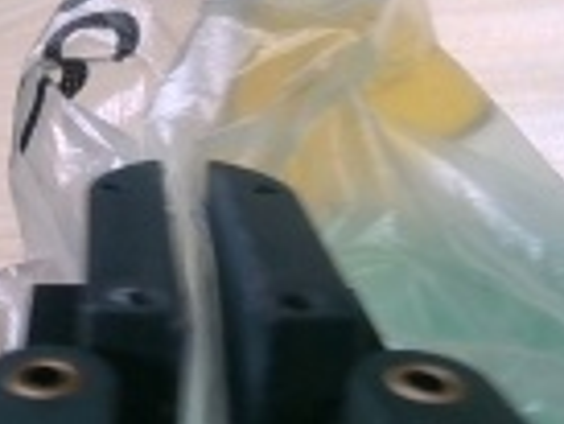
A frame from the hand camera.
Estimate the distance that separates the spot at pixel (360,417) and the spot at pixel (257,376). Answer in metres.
0.012 metres or so.
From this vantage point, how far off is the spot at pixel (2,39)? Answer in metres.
Around 0.483 metres.
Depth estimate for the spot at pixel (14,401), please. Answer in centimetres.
Roughly 6.2 centimetres.
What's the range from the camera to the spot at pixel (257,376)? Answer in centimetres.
Close to 7.8 centimetres.
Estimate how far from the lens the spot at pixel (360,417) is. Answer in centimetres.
I'd estimate 7.0 centimetres.
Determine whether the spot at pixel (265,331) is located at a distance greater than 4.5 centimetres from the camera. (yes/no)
Yes
